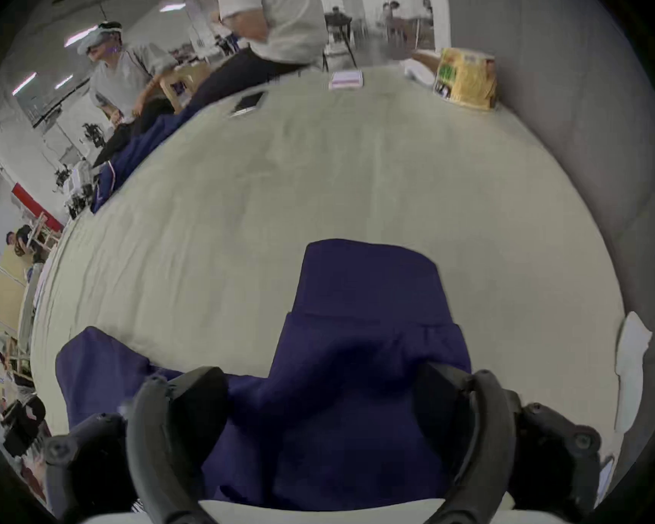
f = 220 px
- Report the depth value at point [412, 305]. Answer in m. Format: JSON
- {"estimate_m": 0.098}
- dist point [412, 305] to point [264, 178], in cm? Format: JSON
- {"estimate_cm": 20.5}
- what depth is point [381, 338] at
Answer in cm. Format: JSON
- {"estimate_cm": 8.7}
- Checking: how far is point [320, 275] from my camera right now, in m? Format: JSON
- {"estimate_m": 0.112}
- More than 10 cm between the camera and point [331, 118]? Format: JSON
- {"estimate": true}
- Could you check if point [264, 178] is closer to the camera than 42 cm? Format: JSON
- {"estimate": true}
